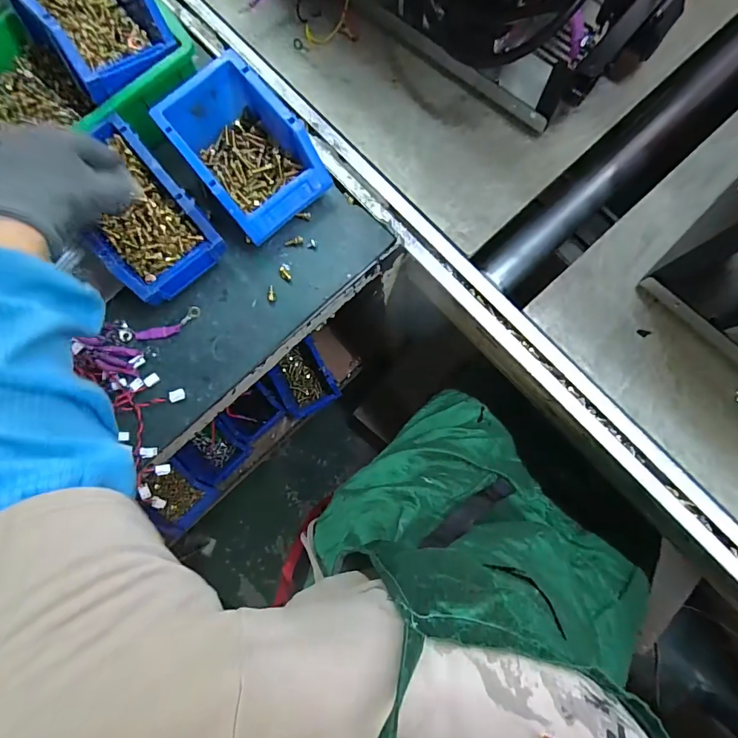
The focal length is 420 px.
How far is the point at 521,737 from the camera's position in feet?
0.644

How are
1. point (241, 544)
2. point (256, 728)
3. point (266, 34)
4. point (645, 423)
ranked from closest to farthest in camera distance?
point (256, 728)
point (645, 423)
point (266, 34)
point (241, 544)

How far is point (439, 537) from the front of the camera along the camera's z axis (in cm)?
45.8

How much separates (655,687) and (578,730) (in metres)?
1.155

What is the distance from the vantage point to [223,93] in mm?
444

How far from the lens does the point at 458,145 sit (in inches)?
18.85

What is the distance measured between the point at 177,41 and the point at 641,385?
593 millimetres

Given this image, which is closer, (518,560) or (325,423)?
(518,560)

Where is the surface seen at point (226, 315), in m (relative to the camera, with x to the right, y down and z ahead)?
(-0.156, -0.058, 0.460)

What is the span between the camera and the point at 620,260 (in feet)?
1.488

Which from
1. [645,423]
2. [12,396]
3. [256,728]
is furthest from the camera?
[645,423]

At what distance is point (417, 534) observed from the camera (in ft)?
1.469

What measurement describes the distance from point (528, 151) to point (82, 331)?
48.2cm

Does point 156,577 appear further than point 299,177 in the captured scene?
No

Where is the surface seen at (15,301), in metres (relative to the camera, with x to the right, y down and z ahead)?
(-0.230, -0.044, 0.272)

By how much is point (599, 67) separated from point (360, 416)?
31.78 inches

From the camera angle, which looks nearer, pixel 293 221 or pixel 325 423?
pixel 293 221

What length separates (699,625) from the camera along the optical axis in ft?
3.303

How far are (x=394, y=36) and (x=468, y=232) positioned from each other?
259mm

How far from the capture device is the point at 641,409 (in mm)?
433

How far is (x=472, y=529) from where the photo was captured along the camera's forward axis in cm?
47.1

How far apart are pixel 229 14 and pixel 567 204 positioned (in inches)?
19.00

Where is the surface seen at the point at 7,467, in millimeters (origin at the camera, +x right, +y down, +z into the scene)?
(-207, 56, 240)
